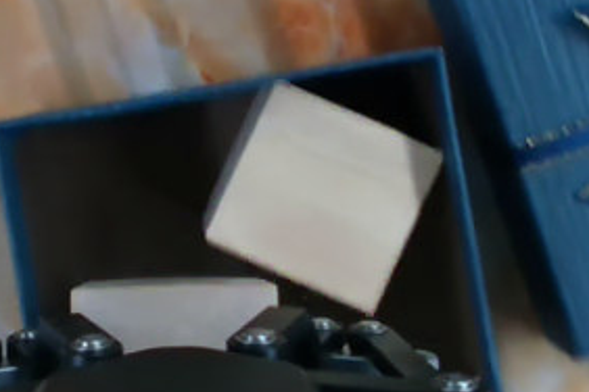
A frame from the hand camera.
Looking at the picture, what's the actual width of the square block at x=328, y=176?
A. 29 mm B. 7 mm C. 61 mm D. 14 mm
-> C
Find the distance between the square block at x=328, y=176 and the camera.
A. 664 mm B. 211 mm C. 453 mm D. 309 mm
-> D
